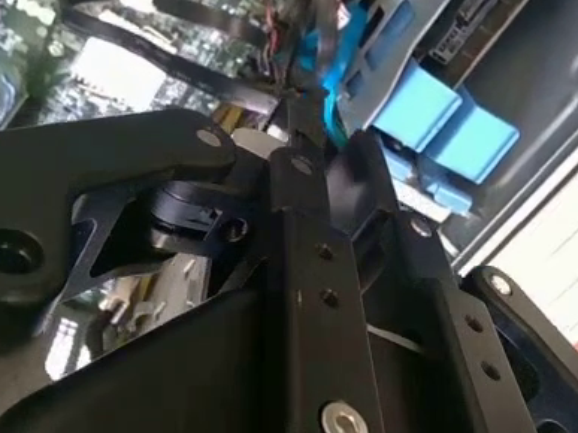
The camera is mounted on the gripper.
**If I drew a straight line from the surface at (569, 378) to the surface at (487, 357), how long would it be? (Unit: centimeters)**
2.2

**So which is further, the surface at (69, 229) or the surface at (383, 312)?**
surface at (383, 312)

**Tell me the distance from the viewpoint to the surface at (423, 127). (Unit: centimeters)**
21.2

**Is it the surface at (390, 377) or the surface at (130, 417) that's farther from the camera?**
surface at (390, 377)

**Depth of the surface at (487, 357) from the viewer? (Unit: centimeters)**
8.6

**Report the depth value at the surface at (569, 378). (Unit: centimeters)**
9.7

